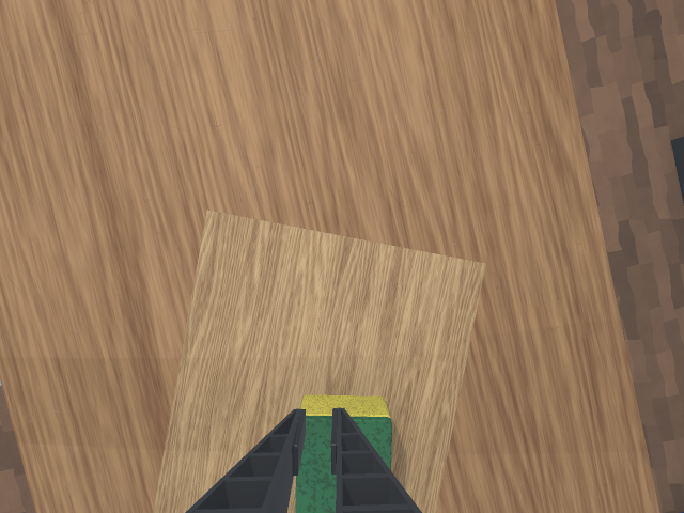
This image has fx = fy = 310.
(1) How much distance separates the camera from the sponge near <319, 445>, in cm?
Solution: 23.3 centimetres.
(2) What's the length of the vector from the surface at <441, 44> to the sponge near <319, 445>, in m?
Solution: 0.338 metres.
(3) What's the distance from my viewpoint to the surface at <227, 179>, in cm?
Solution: 26.7 centimetres.
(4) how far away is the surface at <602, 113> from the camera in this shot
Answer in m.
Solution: 1.028 metres.
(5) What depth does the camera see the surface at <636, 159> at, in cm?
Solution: 103.3 centimetres.
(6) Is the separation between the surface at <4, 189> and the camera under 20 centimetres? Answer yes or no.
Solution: No.
